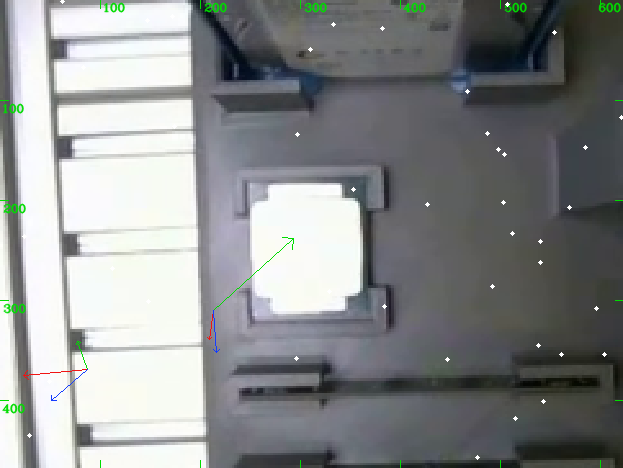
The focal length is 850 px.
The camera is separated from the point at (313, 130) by 341 mm.
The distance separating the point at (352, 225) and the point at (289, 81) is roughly 59 mm.
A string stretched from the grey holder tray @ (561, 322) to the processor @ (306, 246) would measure 105 mm.
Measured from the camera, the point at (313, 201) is 327 mm away.
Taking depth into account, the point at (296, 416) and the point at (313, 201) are 87 mm apart.
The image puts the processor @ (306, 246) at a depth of 327 mm.
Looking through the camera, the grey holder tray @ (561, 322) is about 329 mm away.
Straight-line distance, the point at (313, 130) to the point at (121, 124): 80 mm.
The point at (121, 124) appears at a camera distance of 358 mm.
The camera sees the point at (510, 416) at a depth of 330 mm.
